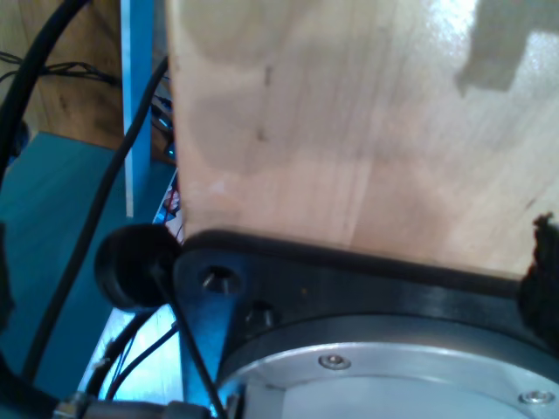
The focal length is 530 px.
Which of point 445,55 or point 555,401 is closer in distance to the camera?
point 445,55

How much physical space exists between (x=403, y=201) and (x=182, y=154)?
5.2 cm

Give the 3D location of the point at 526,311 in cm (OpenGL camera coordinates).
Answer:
(6.2, -2.5, -13.4)

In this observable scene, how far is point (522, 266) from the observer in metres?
0.13

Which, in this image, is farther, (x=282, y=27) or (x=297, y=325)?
(x=297, y=325)

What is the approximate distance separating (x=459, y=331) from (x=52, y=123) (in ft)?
4.02

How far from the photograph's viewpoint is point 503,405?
144 mm

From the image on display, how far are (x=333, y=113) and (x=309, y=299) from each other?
0.06m

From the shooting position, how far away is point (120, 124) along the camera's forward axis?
3.852ft

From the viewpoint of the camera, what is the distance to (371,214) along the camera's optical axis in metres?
0.13

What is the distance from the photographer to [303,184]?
0.12 m

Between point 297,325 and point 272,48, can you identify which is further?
point 297,325

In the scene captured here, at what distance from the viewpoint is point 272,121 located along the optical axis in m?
0.11

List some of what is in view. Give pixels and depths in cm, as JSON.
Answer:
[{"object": "wooden board", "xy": [349, 114], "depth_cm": 10.9}]

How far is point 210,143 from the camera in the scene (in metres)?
0.12

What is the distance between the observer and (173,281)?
150 mm

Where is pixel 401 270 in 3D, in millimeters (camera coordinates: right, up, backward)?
(31, -15, -135)
